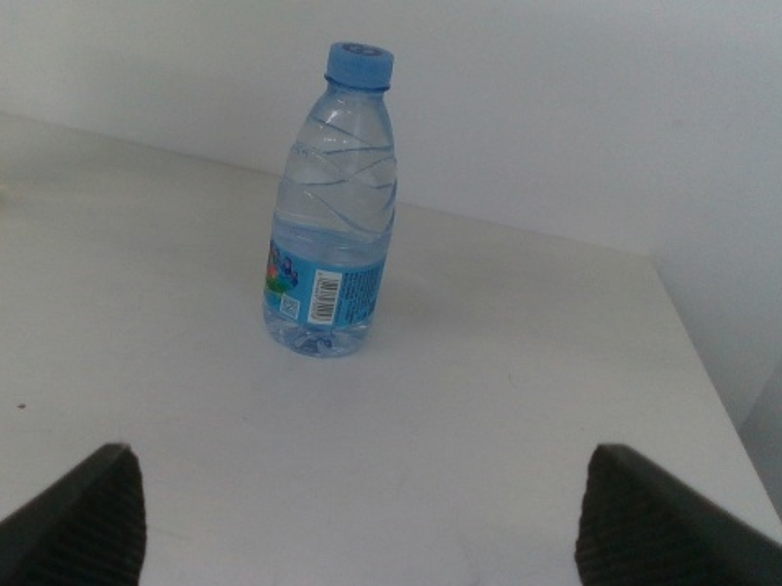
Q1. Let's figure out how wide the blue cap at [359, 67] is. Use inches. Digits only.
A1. 1.2

